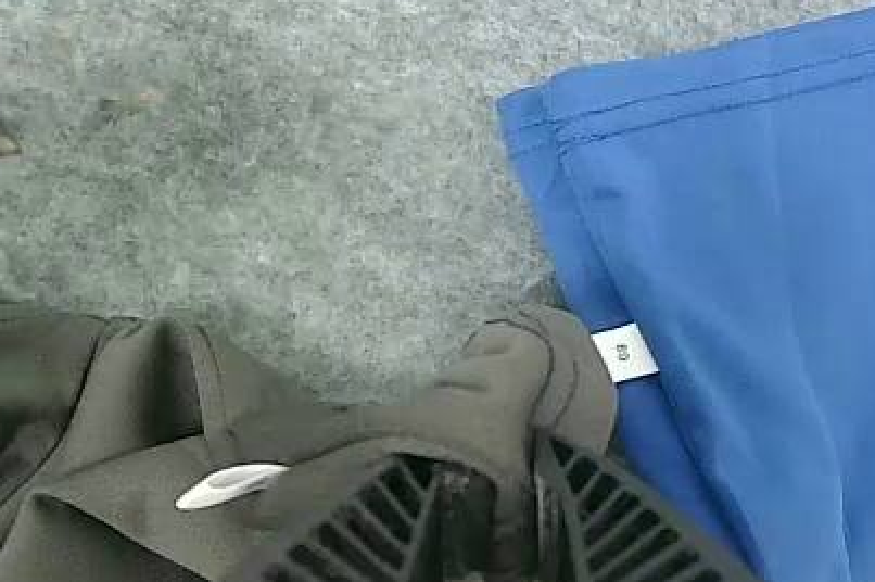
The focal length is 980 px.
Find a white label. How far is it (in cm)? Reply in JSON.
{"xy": [622, 344], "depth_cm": 25.4}
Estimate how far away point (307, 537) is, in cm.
10.1
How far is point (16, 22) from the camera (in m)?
0.24
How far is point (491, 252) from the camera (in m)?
0.26
